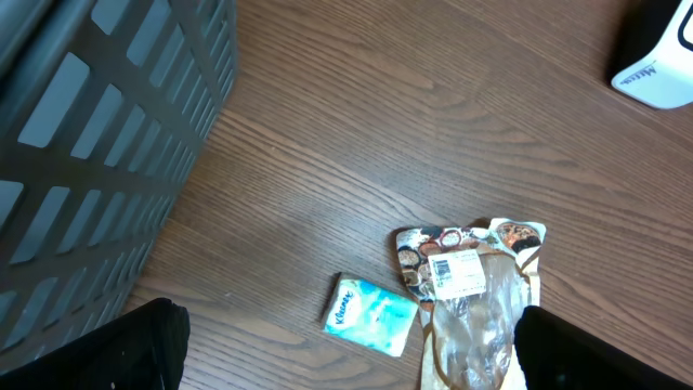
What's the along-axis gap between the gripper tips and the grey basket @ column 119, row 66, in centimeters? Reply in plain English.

The approach depth from the fingertips to the grey basket @ column 119, row 66 is about 6cm.

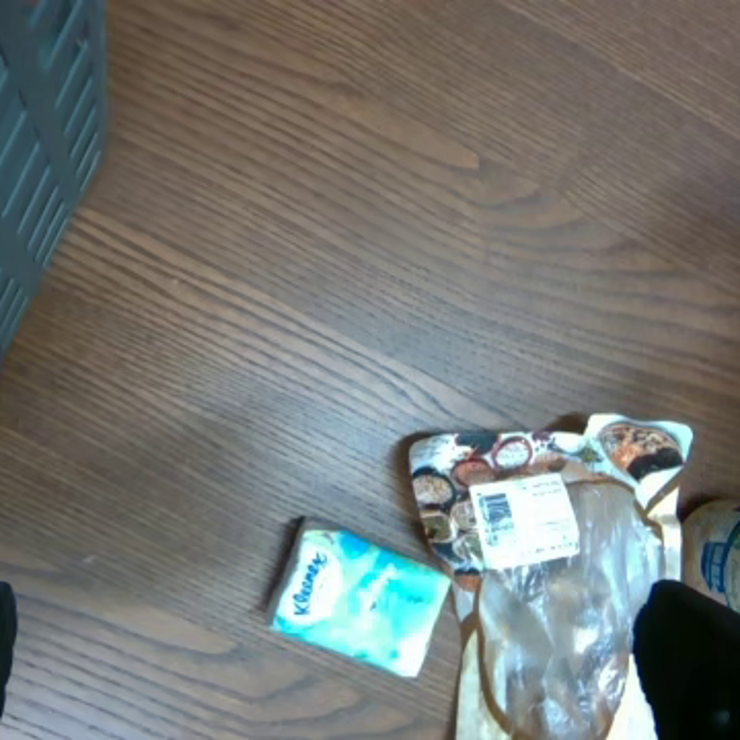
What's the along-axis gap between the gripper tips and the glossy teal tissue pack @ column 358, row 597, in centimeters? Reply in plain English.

The approach depth from the fingertips to the glossy teal tissue pack @ column 358, row 597 is about 16cm.

